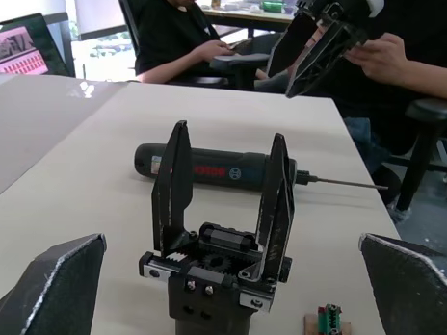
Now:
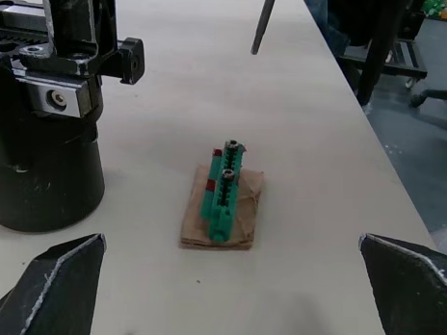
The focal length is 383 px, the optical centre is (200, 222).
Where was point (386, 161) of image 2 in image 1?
hidden
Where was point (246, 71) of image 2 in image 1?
[325, 230]
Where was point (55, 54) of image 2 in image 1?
[260, 281]
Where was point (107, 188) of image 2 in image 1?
[250, 330]
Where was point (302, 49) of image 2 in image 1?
[364, 208]
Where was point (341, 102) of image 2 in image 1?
hidden
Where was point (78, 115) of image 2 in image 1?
[266, 310]
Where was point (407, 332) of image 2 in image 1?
on the gripper
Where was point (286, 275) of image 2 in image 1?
out of view
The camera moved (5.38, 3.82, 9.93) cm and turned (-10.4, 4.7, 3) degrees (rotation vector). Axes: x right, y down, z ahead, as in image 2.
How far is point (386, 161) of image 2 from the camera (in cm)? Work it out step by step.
In image 1: hidden, so can't triangulate
Estimated depth: about 19.0 cm
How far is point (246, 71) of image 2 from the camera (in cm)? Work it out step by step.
In image 1: (325, 230)
Lens distortion: small
With the camera's turn undone = (325, 230) rotated by (10.4, -4.7, -3) degrees = (291, 155)
Parallax in y = 155 - 71 = 84 px
Pixels from centre = 155 - 222 = -67 px
Depth = (focal length * move down - pixels from centre * move ahead) / parallax = (383 * 3.82 - (-67) * 9.93) / 84 = (1463.06 - (-665.31)) / 84 = 2128.37 / 84 = 25.3 cm
